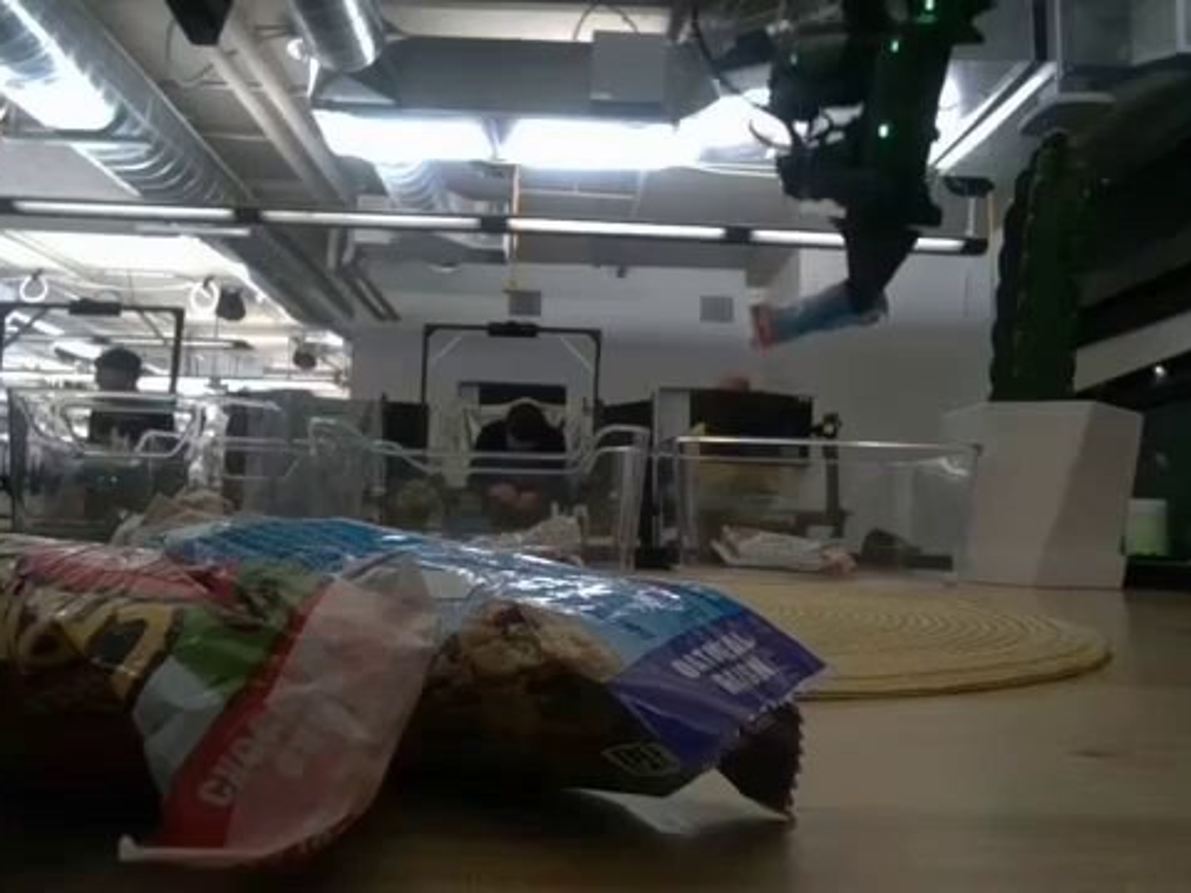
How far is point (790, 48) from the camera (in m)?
0.653
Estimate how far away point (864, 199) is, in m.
0.554
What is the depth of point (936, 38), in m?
0.583
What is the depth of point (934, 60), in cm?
58.7
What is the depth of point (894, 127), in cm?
59.8
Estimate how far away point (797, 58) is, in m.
0.645
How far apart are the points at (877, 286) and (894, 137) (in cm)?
11.0
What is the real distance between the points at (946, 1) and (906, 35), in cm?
4.3
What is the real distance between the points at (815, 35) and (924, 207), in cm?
16.5
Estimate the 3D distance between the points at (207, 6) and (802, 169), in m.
0.424
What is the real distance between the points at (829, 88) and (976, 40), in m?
0.104
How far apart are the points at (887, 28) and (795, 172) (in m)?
0.129
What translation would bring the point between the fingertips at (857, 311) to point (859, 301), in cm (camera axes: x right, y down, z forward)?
-0.2, -0.6, -1.0
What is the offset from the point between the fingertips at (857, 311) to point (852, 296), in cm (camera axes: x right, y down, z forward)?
-0.7, -1.1, -0.8
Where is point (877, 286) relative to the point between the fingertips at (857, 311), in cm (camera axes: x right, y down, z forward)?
0.9, -1.6, -2.0
